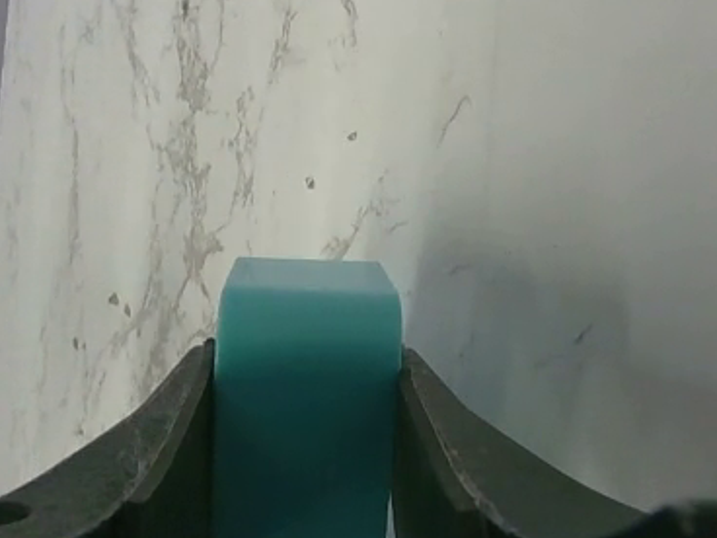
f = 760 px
[INFO] distance, fingertips to the teal socket strip: 0.025 metres
